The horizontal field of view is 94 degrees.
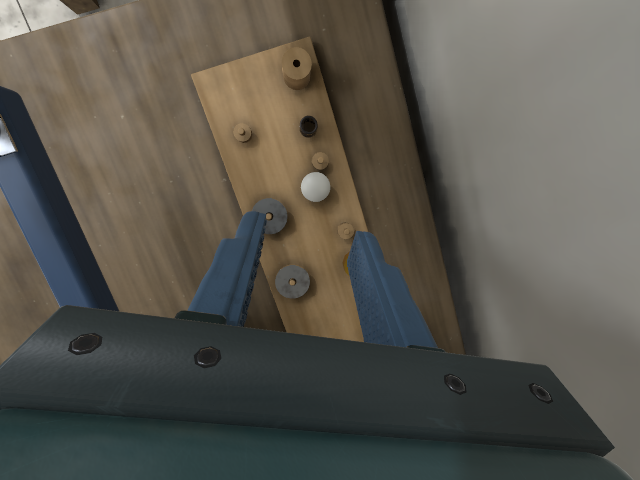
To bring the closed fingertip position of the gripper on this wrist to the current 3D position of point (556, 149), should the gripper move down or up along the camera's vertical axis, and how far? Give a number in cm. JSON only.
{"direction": "up", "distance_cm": 4.5}

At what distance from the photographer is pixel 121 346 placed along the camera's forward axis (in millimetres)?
54

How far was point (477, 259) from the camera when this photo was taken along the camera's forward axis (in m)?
0.258

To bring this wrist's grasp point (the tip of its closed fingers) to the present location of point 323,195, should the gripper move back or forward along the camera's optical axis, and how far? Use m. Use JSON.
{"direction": "forward", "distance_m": 0.093}

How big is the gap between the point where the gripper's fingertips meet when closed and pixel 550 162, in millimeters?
132

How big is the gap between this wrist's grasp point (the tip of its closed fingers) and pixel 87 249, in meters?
0.136

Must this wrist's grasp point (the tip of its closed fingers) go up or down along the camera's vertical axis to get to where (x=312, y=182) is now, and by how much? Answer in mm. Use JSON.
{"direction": "up", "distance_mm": 46}

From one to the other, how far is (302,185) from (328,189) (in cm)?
2.1

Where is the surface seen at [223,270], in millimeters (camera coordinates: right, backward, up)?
(-32, -99, -10)

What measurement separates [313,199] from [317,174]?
20 mm

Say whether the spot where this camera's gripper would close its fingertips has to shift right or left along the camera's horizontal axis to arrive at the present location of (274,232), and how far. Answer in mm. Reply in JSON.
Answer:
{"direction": "left", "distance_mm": 32}

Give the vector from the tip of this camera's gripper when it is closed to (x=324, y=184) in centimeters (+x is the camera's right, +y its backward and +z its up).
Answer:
(0.9, -9.0, 4.4)

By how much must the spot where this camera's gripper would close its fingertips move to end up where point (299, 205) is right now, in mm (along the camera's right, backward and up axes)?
(-12, -108, 29)

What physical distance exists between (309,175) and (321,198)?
21 mm

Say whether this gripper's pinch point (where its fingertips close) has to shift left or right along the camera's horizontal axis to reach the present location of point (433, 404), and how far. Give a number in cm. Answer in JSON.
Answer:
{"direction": "right", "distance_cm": 2.8}

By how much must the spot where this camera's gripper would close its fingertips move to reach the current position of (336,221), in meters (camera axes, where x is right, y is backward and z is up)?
(0.020, -0.113, 0.016)

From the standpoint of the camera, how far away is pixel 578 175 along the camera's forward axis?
0.470 feet

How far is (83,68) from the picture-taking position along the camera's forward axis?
9.38 inches

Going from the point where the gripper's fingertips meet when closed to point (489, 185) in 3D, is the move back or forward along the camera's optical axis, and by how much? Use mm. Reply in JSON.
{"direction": "forward", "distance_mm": 58}

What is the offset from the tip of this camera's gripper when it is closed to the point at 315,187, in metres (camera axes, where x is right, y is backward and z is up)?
(0.002, -0.090, 0.042)
